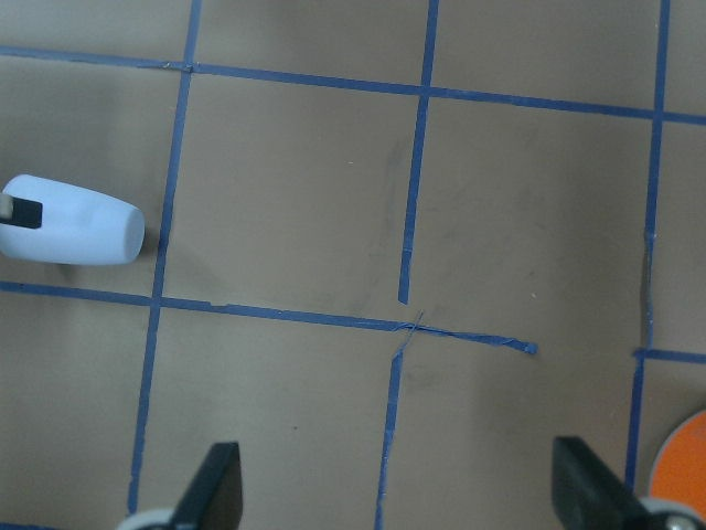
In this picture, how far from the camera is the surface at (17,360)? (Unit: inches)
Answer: 20.0 inches.
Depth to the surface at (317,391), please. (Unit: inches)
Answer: 19.8 inches.
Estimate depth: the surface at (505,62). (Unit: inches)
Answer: 20.3 inches.
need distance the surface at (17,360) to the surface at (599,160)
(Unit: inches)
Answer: 24.1 inches.
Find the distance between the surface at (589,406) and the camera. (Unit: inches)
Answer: 19.6 inches.
